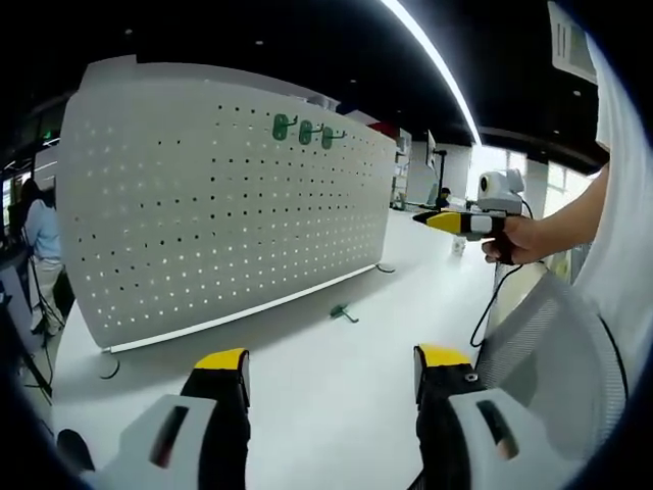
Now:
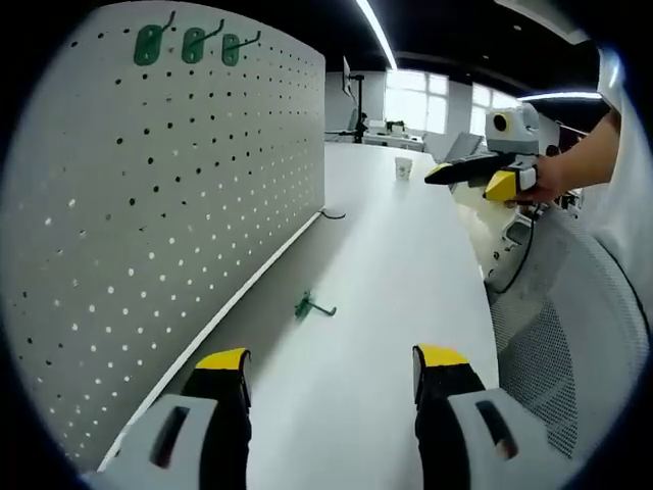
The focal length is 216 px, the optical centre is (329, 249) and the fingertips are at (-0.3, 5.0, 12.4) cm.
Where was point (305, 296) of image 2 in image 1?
[341, 306]
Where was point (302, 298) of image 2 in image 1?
[338, 307]
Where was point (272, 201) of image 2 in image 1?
[332, 245]
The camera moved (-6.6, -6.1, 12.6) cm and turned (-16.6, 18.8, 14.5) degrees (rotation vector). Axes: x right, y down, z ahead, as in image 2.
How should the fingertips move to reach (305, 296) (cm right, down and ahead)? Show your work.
Match in image 1: (341, 306)
Lens distortion: small
With the camera's turn undone = (341, 306) rotated by (16.6, -18.8, -14.5) degrees = (276, 247)
Shift in y = 247 − 296 = -49 px
Pixels from centre = 247 − 249 = -2 px
Depth = (focal length × move down − pixels from centre × move ahead) / shift = (216 × (-6.1) − (-2) × 12.6) / (-49) = (-1317.6 − (-25.2)) / (-49) = -1292.4 / (-49) = 26.4 cm
Right of the camera = (x − centre x) × depth / focal length = (305 − 329) × 26.4 / 216 = -2.9 cm
Down from the camera = (y − centre y) × depth / focal length = (296 − 249) × 26.4 / 216 = 5.7 cm
From the fingertips = (right, down, depth) − fingertips = (-2.9, 5.7, 26.4) − (-0.3, 5.0, 12.4) = (-2.6, 0.7, 14.0) cm
Between the fingers? no
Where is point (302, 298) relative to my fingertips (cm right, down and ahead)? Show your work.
Match in image 1: (338, 307)
Lens distortion: small
With the camera's turn undone = (338, 307) rotated by (16.6, -18.8, -14.5) degrees = (273, 249)
Shift in y = 249 − 298 = -49 px
Pixels from centre = 249 − 249 = 0 px
Depth = (focal length × move down − pixels from centre × move ahead) / shift = (216 × (-6.1) − 0 × 12.6) / (-49) = (-1317.6 − 0) / (-49) = -1317.6 / (-49) = 26.9 cm
Right of the camera ≈ -3.5 cm
Down from the camera ≈ 6.2 cm
From the fingertips = (right, down, depth) − fingertips = (-3.5, 6.2, 26.9) − (-0.3, 5.0, 12.4) = (-3.2, 1.2, 14.5) cm
Between the fingers? no
